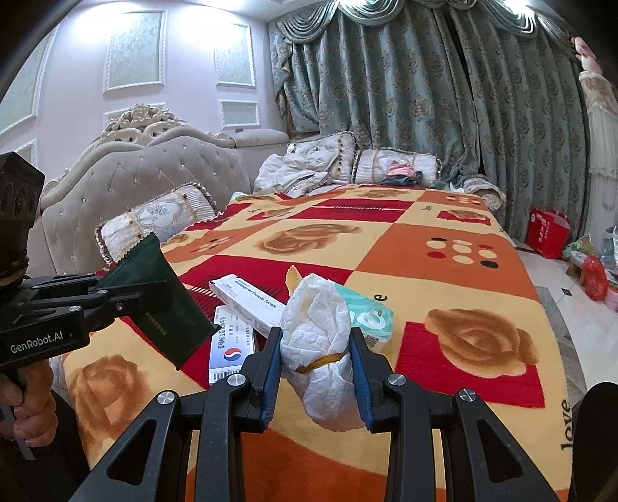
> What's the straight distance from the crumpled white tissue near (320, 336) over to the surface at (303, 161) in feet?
6.3
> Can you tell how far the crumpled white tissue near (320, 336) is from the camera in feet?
0.3
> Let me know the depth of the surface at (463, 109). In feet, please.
4.1
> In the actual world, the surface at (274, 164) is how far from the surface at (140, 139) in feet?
3.6
